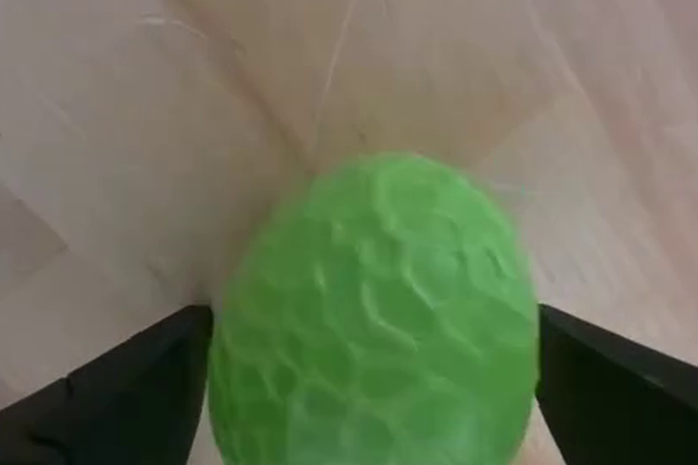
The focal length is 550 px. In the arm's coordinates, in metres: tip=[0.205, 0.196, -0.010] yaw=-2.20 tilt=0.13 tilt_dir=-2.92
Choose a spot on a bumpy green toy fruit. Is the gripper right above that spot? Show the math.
Bumpy green toy fruit: pixel (376, 350)
Going straight down, the gripper lands at: (381, 328)
Gap right in the picture ≈ -0.006 m
Gap up in the picture ≈ 0.015 m, after correcting for the viewing angle (in raw pixels, the point is below the landing spot)
Picture right, in the arm's axes = (cos(yaw), sin(yaw)) = (cos(-2.20), sin(-2.20)) = (-0.589, -0.808)
Picture up, in the arm's axes = (-sin(yaw), cos(yaw)) = (0.808, -0.589)
Move = gap right · picture right + gap up · picture up = -0.006 · (-0.589, -0.808) + 0.015 · (0.808, -0.589) = (0.016, -0.004) m
Goal = tip + move = (0.205, 0.196) + (0.016, -0.004) = (0.221, 0.192) m
Distance to move = √(0.016² + (-0.004)²) = 0.016 m
Lined up (within 0.02 m)? 0.016 < 0.02, so yes
